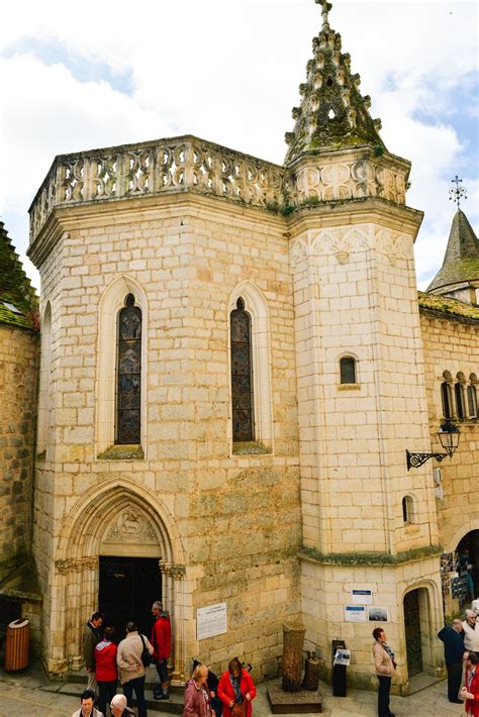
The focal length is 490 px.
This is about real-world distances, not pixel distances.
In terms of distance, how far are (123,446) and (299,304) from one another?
4.20 m

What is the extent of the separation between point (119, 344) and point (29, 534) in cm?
478

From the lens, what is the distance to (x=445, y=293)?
17453mm

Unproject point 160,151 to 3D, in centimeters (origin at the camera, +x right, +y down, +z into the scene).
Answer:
(-143, -373, 877)

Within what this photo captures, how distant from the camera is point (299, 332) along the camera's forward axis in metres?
9.38

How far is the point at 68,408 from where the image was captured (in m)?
8.42

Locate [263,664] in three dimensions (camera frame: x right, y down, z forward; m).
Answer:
(0.40, 5.16, 8.16)

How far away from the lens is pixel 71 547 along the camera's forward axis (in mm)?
8211

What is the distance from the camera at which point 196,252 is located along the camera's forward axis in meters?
8.50

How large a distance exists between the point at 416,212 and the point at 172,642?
8.91 m

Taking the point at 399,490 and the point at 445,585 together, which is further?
the point at 445,585

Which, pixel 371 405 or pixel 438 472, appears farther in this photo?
pixel 438 472

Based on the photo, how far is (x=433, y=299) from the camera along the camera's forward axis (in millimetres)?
13422

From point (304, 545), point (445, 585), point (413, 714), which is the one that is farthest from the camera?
point (445, 585)

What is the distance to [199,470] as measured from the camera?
789 centimetres

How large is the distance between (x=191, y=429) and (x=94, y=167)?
5208 mm

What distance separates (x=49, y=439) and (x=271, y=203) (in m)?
6.24

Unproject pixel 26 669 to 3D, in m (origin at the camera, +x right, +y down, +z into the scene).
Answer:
(-3.70, 5.40, 8.44)

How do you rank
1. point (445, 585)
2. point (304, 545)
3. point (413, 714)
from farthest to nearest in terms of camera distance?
point (445, 585) → point (304, 545) → point (413, 714)

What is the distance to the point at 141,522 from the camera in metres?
8.35

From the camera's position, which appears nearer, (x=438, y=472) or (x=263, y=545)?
(x=263, y=545)

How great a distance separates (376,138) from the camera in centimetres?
1033

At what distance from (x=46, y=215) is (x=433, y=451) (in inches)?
387
